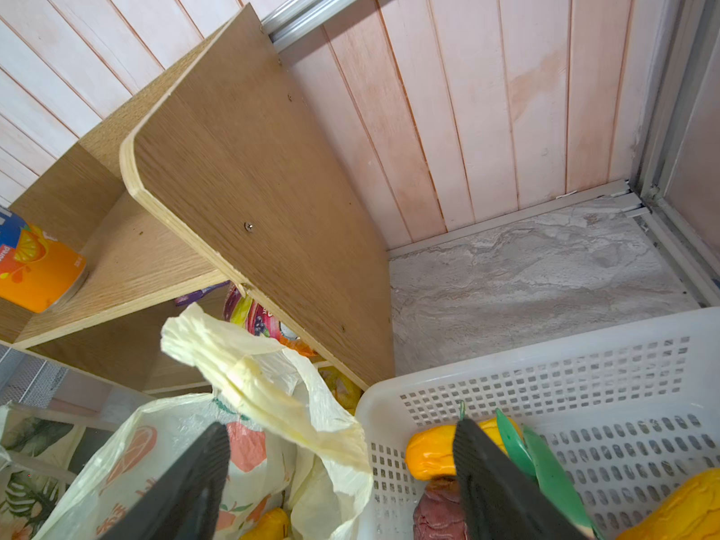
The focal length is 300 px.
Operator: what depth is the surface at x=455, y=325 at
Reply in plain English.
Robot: It's roughly 45.2 cm from the lens.
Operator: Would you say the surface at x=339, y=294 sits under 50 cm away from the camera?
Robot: yes
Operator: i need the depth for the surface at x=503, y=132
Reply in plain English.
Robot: It's roughly 44.6 cm from the lens.
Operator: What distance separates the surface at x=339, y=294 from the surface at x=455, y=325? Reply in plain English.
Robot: ~20.8 cm
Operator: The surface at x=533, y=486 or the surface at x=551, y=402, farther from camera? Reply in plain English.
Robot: The surface at x=551, y=402 is more distant.
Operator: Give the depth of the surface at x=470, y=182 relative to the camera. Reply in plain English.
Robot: The camera is 50.5 cm from the surface at x=470, y=182.
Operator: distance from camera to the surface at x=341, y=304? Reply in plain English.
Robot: Its depth is about 32.6 cm.
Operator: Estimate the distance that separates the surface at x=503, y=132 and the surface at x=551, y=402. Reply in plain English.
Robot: I'd say 33.4 cm.
